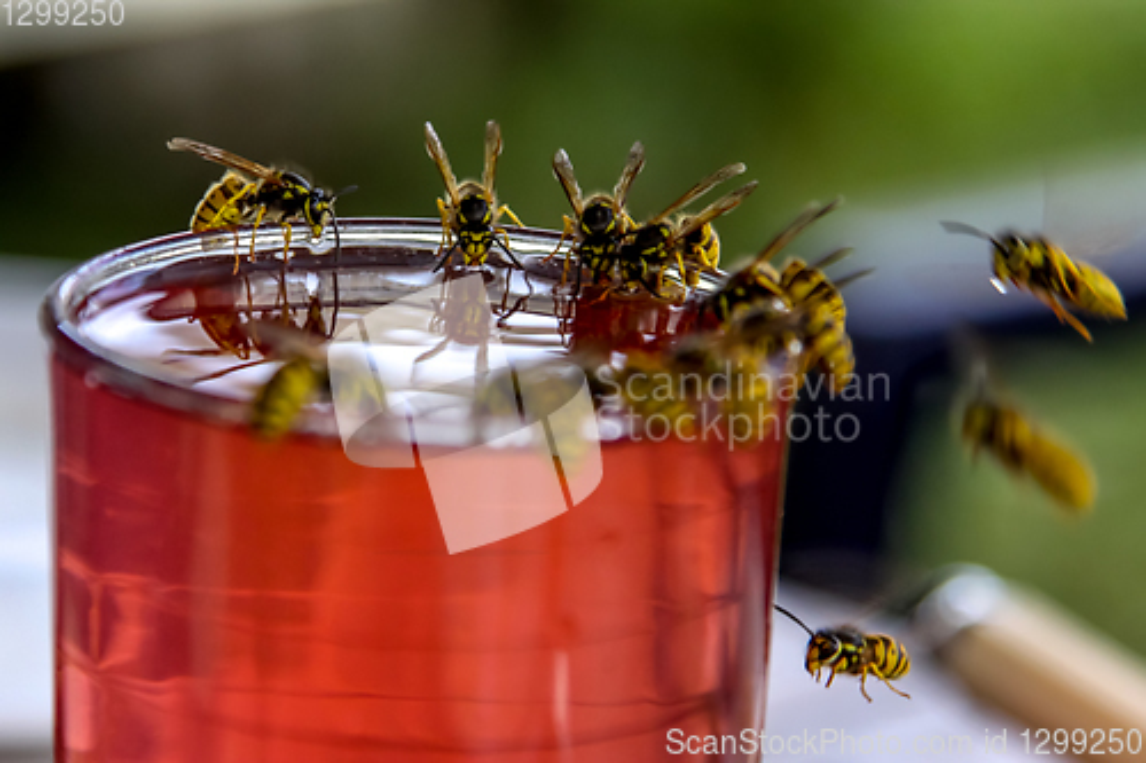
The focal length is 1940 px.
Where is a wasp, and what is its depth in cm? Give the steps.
Location: (257, 198)
Opposite edges: (168, 147), (335, 221)
Apparent size = √((335 - 168)² + (221 - 147)²) = 183 px
Real size ≈ 1.6 cm
Depth = focal length × real size / apparent size = 1940 × 1.6 / 183 = 17.0 cm
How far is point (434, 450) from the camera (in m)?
0.12
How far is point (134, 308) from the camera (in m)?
0.15
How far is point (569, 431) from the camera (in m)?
0.12
